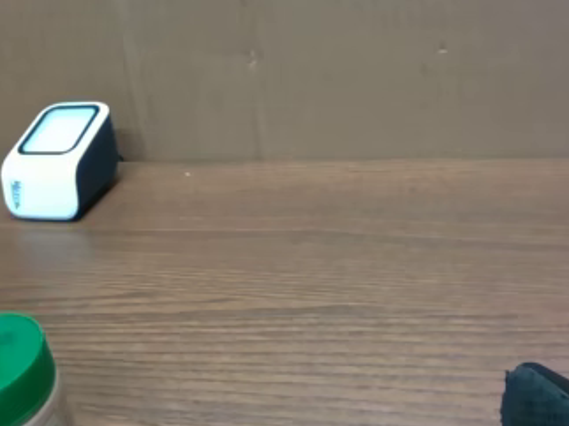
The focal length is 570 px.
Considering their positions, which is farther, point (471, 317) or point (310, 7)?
point (310, 7)

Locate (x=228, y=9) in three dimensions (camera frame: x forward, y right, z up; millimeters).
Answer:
(586, -60, 214)

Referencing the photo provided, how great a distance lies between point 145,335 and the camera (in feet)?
1.323

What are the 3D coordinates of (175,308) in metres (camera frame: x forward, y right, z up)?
(0.428, -0.083, -0.072)

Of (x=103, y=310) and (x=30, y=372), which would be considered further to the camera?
(x=103, y=310)

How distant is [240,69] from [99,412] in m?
0.394

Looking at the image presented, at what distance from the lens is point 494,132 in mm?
596

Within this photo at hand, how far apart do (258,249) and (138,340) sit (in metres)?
0.136

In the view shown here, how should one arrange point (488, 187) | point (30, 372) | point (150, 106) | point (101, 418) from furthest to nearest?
point (150, 106) → point (488, 187) → point (101, 418) → point (30, 372)

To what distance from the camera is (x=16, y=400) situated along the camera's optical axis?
0.254 meters

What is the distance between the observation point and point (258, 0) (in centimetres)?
57.6

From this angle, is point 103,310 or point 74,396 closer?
point 74,396

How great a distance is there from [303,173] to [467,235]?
195 mm

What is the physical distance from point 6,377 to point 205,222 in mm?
299

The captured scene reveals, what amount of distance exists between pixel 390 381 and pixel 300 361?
5.6 cm

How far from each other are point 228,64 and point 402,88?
0.612 feet

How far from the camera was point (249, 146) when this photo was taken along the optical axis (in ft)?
2.158

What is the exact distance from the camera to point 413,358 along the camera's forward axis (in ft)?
1.199

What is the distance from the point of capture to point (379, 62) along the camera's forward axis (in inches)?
22.99

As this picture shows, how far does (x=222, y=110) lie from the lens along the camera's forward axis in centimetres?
64.2

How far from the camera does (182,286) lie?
1.483 feet

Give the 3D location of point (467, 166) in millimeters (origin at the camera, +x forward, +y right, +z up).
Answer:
(594, 183, 48)

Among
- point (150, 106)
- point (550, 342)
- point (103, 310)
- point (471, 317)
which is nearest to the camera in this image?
point (550, 342)
